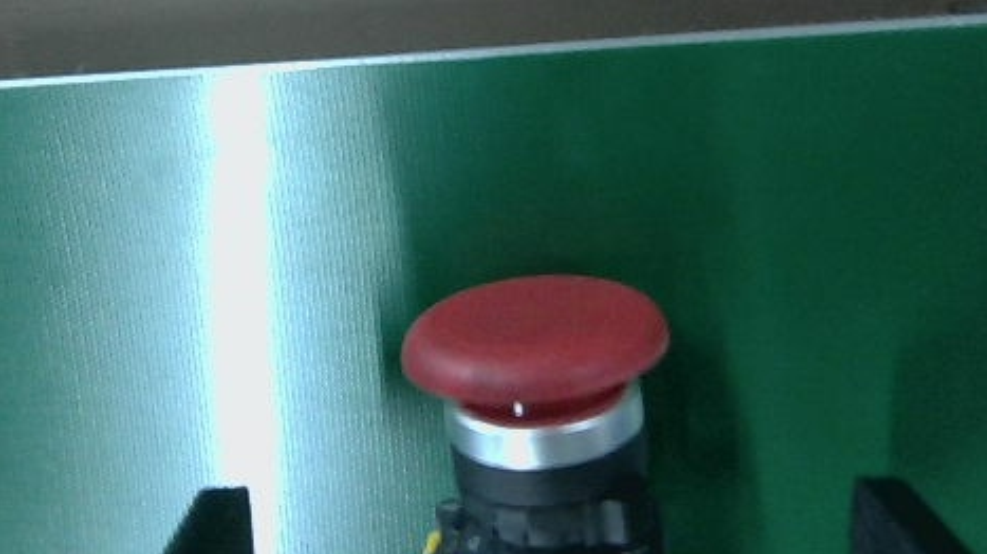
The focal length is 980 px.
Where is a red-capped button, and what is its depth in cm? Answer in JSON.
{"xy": [550, 345], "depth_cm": 14.4}
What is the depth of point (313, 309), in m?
0.173
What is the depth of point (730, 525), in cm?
16.5
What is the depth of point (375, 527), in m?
0.175
